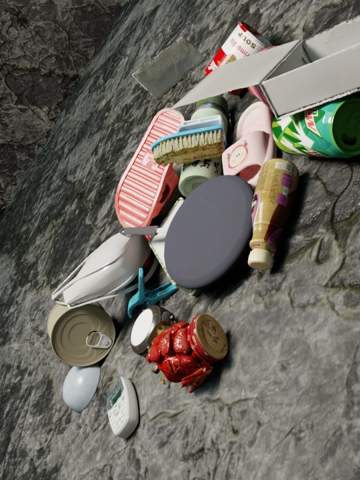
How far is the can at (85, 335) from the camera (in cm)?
123.2
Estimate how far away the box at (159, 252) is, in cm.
109.0
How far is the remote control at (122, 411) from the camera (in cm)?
104.2
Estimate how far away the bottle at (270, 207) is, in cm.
88.8
